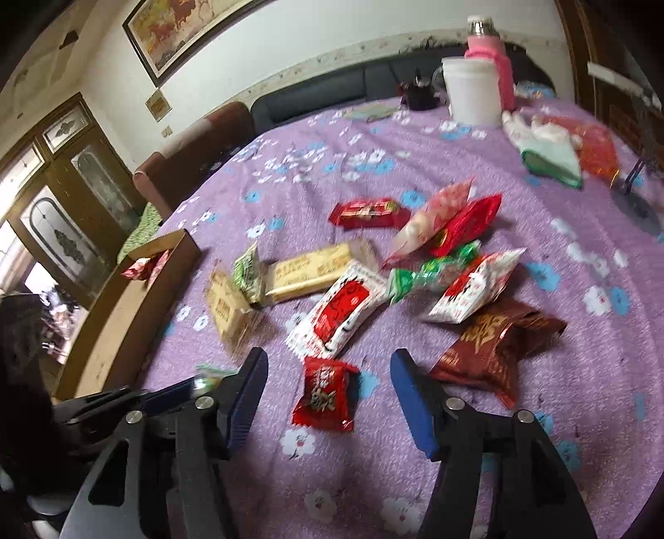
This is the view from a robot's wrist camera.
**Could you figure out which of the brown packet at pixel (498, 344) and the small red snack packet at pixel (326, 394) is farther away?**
Looks like the small red snack packet.

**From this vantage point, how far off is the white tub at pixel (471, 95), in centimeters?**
About 23cm from the camera.

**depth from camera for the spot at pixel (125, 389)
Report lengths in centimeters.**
13cm or so.

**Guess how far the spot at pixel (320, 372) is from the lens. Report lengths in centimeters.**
I'd estimate 13cm.

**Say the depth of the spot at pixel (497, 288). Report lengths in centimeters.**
12cm.

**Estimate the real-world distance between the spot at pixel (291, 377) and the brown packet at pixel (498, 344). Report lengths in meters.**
I'd say 0.12m.

